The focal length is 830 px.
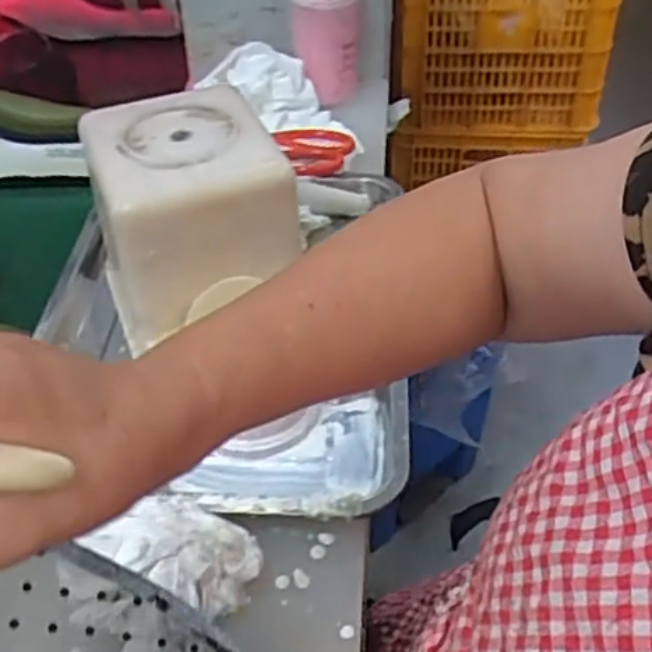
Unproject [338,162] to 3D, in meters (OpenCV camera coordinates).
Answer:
(0.012, -0.160, 0.807)

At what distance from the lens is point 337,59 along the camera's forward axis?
0.92 m

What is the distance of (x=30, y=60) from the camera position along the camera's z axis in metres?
1.07

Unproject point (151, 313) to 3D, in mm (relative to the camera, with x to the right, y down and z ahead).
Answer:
(-124, -9, 587)

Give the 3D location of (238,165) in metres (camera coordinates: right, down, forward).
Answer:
(-0.060, -0.109, 0.561)

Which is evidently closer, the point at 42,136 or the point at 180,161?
the point at 180,161

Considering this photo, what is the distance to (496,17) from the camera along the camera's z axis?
5.061 feet

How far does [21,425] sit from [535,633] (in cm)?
19.5

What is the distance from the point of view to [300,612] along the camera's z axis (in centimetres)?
50.1

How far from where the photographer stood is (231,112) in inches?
24.05

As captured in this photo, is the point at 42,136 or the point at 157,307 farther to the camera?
the point at 42,136

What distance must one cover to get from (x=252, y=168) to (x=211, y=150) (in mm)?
39

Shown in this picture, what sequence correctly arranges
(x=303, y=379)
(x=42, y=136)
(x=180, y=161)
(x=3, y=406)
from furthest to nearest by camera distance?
(x=42, y=136)
(x=180, y=161)
(x=303, y=379)
(x=3, y=406)

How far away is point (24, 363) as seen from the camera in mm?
251

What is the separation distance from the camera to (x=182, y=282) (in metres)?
0.57

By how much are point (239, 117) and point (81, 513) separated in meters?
0.41

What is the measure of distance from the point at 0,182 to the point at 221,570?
0.63 metres

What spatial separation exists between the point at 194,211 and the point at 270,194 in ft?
0.17

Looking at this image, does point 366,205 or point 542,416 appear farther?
point 542,416

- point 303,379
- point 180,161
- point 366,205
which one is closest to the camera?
point 303,379

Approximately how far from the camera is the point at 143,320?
59.1 cm

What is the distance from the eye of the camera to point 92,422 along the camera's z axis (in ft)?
0.85

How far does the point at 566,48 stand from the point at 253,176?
1.22 metres
